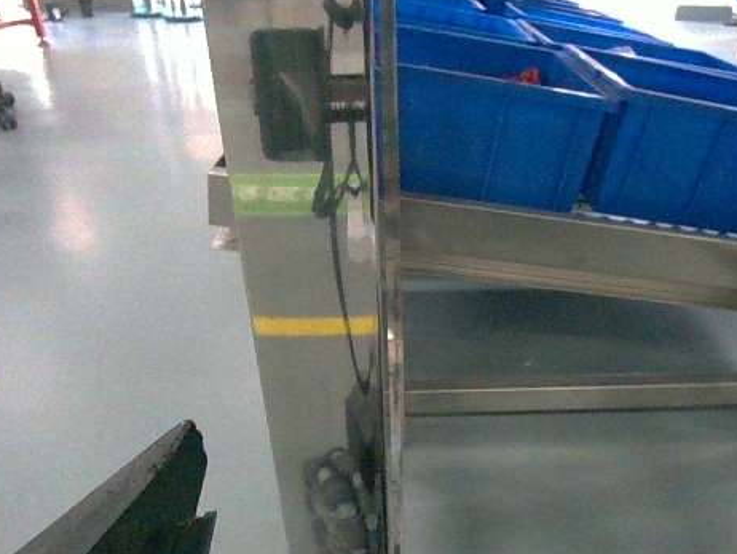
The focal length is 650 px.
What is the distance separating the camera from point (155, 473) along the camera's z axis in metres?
0.09

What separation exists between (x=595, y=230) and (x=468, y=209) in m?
0.17

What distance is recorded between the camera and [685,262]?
33.06 inches

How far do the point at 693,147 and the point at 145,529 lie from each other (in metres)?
0.89

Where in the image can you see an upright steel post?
(302, 305)

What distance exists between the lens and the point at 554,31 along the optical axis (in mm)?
1438

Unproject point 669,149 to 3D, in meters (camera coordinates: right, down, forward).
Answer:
(0.400, -0.171, 0.822)

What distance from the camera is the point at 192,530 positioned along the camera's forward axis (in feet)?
0.30

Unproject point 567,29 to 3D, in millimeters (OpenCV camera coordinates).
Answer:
(454, -567, 1442)

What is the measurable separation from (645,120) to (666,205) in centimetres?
13.4

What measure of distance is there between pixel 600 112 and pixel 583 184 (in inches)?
5.11

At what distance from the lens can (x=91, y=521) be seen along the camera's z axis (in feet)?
0.25

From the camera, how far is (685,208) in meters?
0.87

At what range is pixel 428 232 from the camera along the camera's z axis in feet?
2.74

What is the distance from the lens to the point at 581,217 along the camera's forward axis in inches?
32.73
